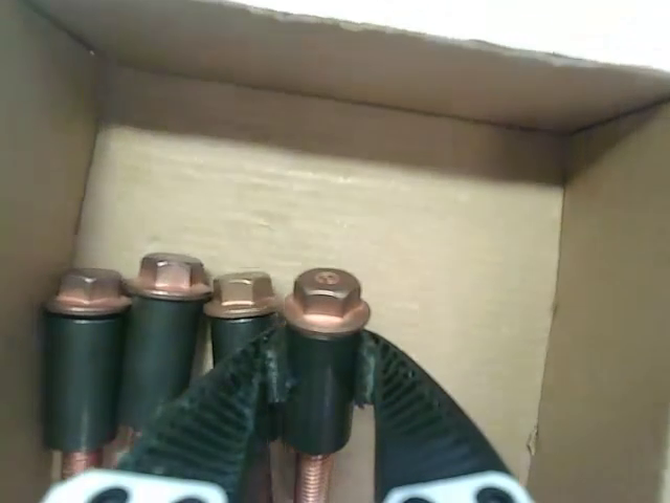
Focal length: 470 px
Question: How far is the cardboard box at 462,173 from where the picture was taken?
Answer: Approx. 0.148 m.

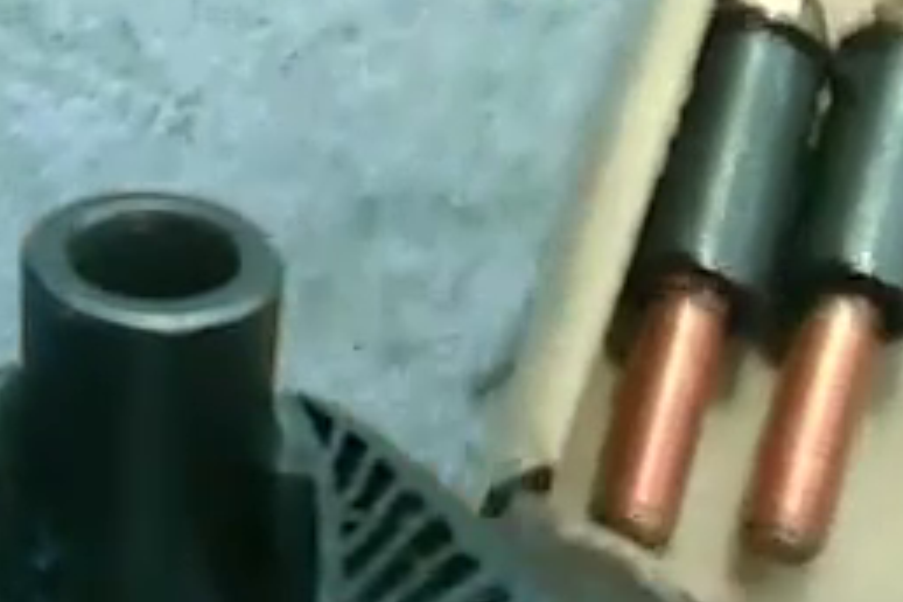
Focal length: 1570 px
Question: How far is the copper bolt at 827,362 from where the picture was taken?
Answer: Approx. 0.187 m.

